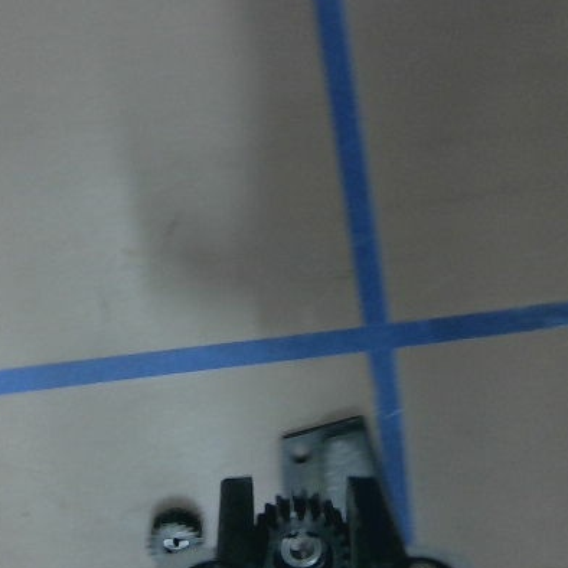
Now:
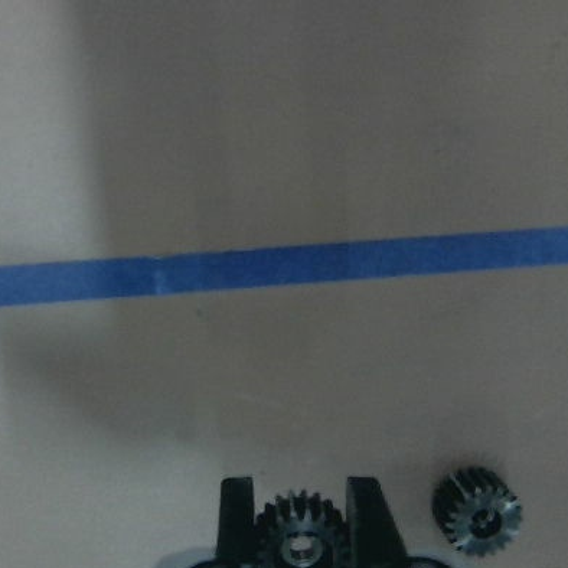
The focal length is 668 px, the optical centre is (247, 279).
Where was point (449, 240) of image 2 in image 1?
[126, 357]
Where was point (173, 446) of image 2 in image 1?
out of view
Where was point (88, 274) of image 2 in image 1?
out of view
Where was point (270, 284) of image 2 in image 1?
[8, 392]
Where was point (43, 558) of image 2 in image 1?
out of view
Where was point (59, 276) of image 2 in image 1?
out of view
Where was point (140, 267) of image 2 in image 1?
out of view
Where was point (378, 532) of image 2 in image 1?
on the gripper
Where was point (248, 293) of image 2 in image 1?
out of view
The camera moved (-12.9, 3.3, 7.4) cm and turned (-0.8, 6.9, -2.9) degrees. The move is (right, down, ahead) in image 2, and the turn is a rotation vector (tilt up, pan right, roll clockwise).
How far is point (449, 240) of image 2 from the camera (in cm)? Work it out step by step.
Match in image 1: (126, 357)
Lens distortion: small
With the camera's turn undone = (126, 357) rotated by (0.8, -6.9, 2.9) degrees = (37, 341)
Shift in x = 37 - 449 = -412 px
Pixels from centre = 37 - 247 = -210 px
Depth = (focal length × move right - pixels from centre × move ahead) / shift = (668 × (-12.9) - (-210) × 7.4) / (-412) = (-8617.2 - (-1554)) / (-412) = -7063.2 / (-412) = 17.1 cm
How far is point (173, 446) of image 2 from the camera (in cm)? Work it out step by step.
Match in image 1: out of view, so can't triangulate
Depth by eye ≈ 17.6 cm
